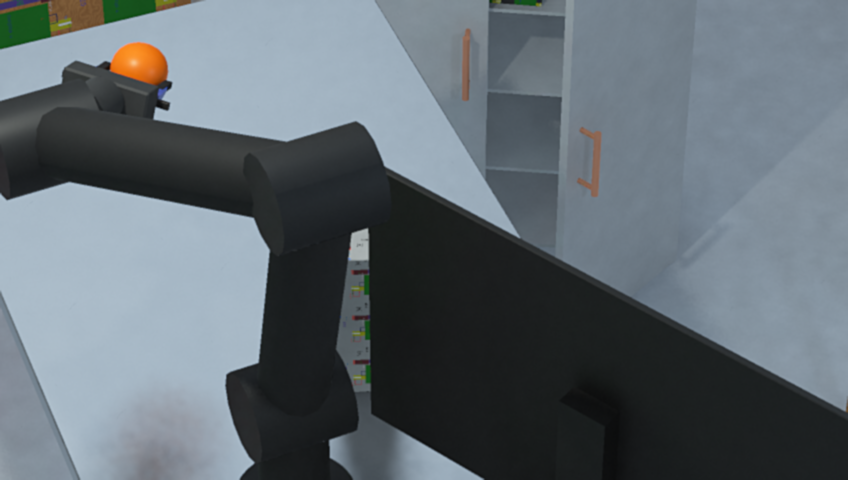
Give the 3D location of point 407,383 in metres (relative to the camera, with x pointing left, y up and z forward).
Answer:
(0.017, -0.148, 3.162)

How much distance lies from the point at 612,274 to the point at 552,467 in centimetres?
155.2

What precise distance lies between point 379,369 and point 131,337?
371 mm

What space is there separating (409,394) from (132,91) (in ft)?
1.416

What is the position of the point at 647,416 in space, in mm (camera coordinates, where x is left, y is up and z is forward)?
(-214, -169, 2931)

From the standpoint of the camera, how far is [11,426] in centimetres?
449.9

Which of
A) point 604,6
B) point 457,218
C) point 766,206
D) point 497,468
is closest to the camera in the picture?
point 457,218

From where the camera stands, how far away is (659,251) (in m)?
4.700

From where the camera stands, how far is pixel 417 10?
4469 millimetres

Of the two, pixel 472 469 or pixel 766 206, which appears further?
pixel 766 206

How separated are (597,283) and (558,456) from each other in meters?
0.225

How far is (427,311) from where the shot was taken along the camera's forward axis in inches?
120.81

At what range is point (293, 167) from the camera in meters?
2.759

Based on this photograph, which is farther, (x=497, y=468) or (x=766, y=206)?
(x=766, y=206)

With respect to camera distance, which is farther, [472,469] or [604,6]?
[604,6]

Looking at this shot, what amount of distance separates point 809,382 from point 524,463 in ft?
5.041

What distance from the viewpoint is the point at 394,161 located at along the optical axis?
11.944ft

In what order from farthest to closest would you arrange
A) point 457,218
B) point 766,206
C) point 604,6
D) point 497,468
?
point 766,206 > point 604,6 > point 497,468 > point 457,218

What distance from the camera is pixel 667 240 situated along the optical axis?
4703mm

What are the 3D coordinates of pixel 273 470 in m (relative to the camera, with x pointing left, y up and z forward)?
(0.154, -0.236, 3.135)

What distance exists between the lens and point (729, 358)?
110.38 inches

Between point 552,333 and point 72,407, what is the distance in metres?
0.646

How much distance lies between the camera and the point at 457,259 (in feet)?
9.804
